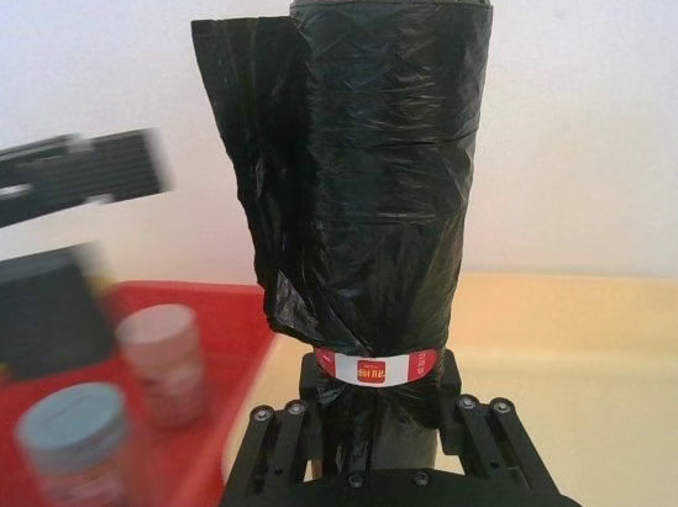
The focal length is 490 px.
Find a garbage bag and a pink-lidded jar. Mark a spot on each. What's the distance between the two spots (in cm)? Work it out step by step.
Garbage bag: at (346, 101), depth ≈ 10.4 cm
Pink-lidded jar: at (159, 336), depth ≈ 33.2 cm
Difference in the image plane ≈ 15.9 cm
Depth difference = 33.2 − 10.4 = 22.8 cm
Total distance = √(difference in the image plane² + depth difference²) = √(15.9² + 22.8²) = 27.8 cm
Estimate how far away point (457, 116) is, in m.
0.111
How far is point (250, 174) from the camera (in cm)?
12.0
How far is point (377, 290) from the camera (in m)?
0.127
